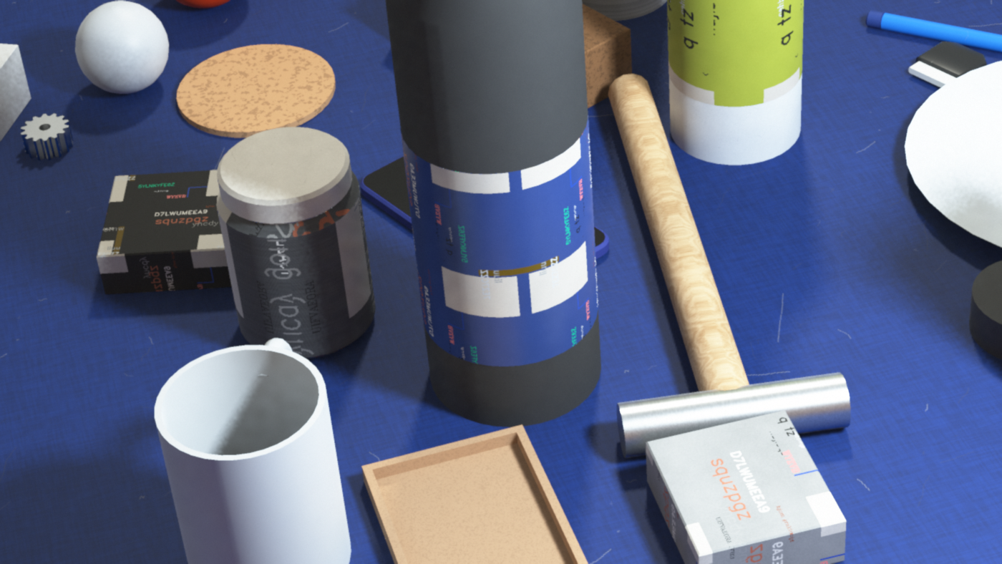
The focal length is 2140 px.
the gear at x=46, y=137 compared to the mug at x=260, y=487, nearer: The mug
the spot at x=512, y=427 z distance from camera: 1047 mm
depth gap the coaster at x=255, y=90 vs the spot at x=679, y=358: 216 mm
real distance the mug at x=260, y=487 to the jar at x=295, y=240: 173 mm
